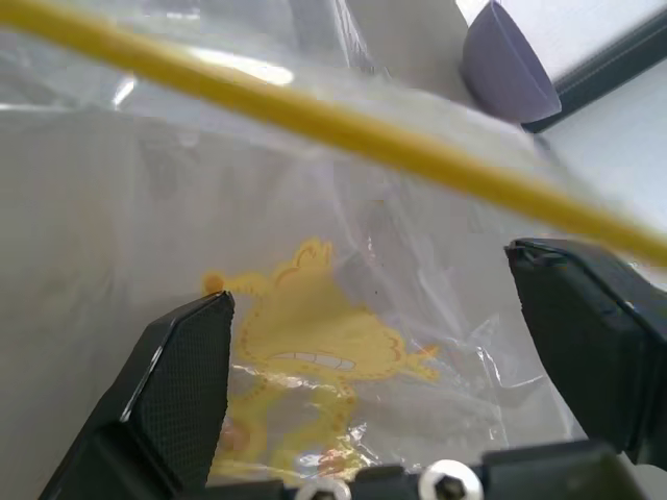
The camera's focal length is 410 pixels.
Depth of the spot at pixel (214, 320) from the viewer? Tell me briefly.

The distance between the lens and the spot at pixel (214, 320) is 9.5 cm.

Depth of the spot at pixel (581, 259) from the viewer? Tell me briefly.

The distance between the lens and the spot at pixel (581, 259) is 7.4 cm.

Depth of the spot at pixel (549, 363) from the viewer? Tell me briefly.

The distance between the lens and the spot at pixel (549, 363) is 8.4 cm.

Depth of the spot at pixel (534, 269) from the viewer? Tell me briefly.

The distance between the lens and the spot at pixel (534, 269) is 8.7 cm.

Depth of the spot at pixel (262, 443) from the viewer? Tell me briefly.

The distance between the lens and the spot at pixel (262, 443) is 12.2 cm.

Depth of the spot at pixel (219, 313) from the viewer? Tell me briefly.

The distance between the lens and the spot at pixel (219, 313) is 9.9 cm.

